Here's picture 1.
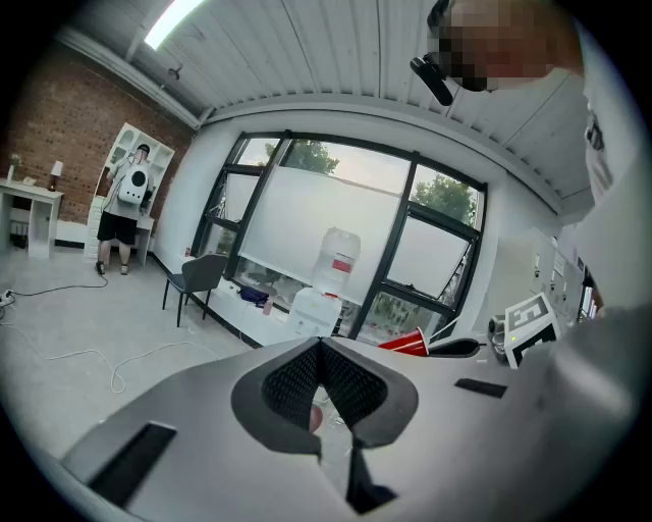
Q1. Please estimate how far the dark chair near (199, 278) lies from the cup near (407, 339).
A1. 5.0 feet

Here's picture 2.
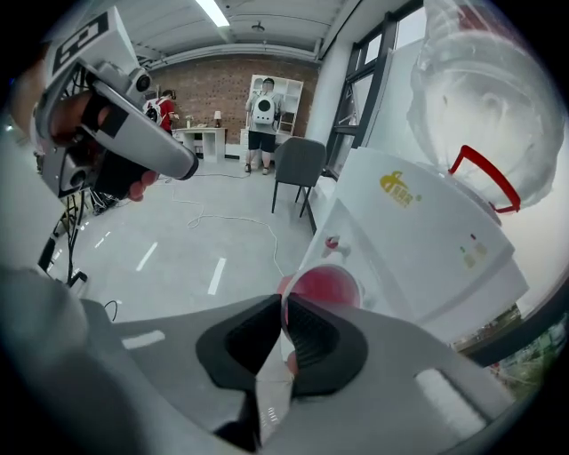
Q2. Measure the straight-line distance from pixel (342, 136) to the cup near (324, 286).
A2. 7.9 feet

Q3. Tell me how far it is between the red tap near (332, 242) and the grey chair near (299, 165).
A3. 3.2 feet

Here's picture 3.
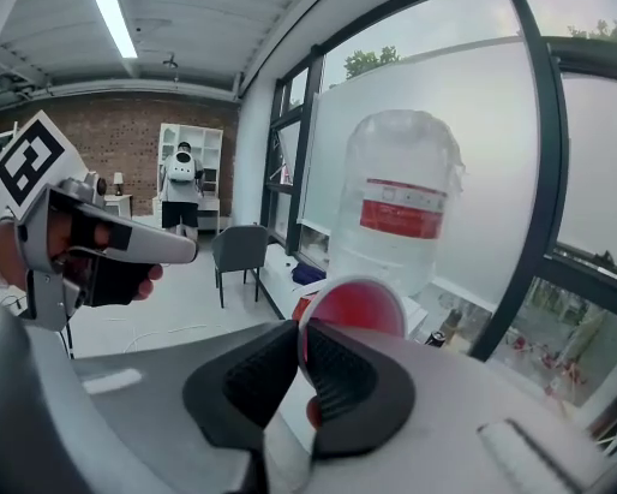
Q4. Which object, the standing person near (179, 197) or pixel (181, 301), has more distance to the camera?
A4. the standing person near (179, 197)

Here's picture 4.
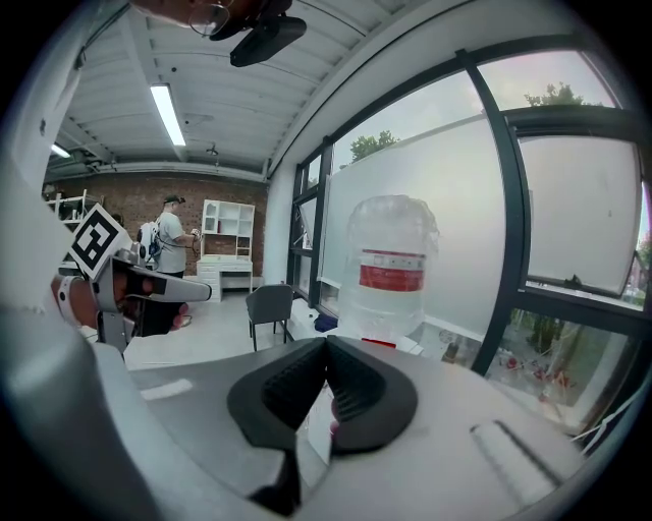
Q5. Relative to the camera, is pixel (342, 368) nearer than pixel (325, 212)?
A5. yep

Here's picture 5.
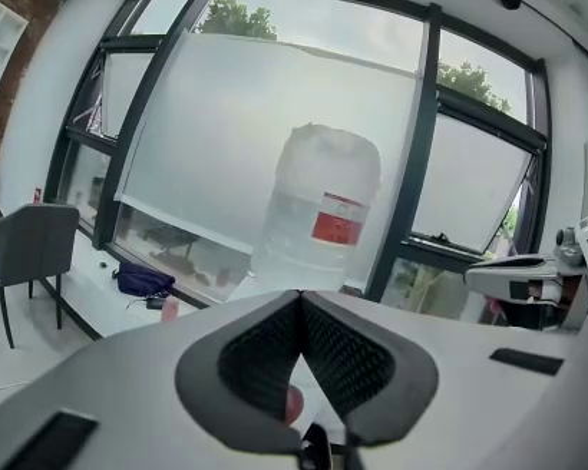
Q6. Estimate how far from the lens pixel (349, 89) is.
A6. 3.2 feet

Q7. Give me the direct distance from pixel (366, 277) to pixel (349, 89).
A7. 3.3 feet

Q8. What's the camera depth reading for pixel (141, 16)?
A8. 3.6 feet

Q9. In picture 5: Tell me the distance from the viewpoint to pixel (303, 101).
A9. 3.4 feet

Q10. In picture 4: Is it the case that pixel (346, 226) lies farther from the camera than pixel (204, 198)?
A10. nope

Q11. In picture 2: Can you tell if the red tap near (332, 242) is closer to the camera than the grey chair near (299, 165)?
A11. yep

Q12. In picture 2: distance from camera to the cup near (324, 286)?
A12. 0.4 feet

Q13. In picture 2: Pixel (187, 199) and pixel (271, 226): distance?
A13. 3.6 feet

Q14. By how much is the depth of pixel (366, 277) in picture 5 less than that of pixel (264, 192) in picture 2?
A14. 2.6 feet

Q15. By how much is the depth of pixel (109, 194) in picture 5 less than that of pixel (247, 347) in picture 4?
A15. 1.0 feet

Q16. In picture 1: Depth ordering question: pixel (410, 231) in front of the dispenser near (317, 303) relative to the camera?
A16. nope

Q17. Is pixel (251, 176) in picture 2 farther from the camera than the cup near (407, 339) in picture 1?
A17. yep

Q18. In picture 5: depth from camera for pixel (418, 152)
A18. 3.0 feet

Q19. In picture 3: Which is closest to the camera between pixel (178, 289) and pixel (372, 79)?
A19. pixel (372, 79)

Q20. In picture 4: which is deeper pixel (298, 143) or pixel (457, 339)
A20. pixel (298, 143)

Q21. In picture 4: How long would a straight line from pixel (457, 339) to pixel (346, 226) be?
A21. 4.3 feet

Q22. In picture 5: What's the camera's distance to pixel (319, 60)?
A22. 3.2 feet

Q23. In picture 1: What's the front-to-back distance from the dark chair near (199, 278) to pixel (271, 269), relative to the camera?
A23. 2.2 feet

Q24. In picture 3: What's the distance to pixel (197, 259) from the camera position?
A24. 7.4 feet

